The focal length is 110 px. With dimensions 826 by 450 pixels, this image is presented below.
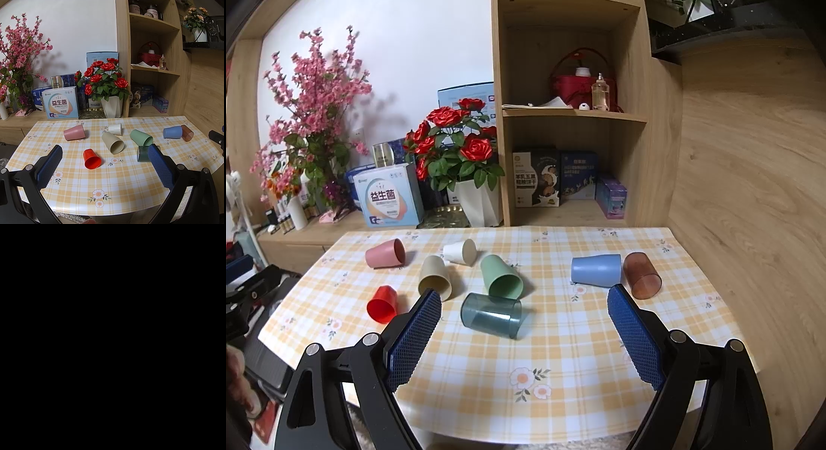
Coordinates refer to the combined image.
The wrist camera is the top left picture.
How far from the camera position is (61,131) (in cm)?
58.4

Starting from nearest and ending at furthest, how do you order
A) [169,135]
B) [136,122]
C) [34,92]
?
[169,135]
[136,122]
[34,92]

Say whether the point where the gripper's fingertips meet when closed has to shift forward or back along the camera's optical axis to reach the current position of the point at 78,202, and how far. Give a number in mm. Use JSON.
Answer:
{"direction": "forward", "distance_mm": 101}

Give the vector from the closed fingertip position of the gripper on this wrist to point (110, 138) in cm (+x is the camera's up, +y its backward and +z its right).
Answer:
(-7.6, -32.6, 0.4)

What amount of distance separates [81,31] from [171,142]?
3.666 feet

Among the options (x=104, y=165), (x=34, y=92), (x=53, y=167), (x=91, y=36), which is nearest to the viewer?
(x=53, y=167)

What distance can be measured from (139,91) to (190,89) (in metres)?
0.461

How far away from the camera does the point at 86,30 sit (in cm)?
75.1

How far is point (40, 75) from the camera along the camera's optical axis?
2.587 feet

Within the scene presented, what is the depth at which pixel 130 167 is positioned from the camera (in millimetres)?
378

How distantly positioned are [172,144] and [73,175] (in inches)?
19.87

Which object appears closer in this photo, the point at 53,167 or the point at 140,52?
the point at 53,167

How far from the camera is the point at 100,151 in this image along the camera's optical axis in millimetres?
459

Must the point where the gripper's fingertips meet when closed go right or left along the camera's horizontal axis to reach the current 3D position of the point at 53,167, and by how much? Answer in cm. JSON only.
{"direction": "left", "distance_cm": 4.7}

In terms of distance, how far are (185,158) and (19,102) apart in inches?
54.95

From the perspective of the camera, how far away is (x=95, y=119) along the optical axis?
2.353 ft

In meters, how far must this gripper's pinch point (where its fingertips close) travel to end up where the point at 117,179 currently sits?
0.287

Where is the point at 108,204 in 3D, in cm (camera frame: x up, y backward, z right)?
(-28.5, -23.6, -0.3)

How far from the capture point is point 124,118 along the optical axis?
0.727m

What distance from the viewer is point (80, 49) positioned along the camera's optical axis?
82.5 cm

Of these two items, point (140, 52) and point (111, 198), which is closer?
point (111, 198)

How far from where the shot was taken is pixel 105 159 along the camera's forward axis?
0.416 metres

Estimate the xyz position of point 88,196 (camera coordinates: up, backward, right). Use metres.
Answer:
(-0.275, -0.256, -0.072)

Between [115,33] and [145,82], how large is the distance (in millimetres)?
562

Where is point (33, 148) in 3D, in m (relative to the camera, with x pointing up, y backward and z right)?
(-0.193, -0.419, -0.410)

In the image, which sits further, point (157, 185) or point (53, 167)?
point (157, 185)

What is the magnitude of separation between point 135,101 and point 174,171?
89.0 centimetres
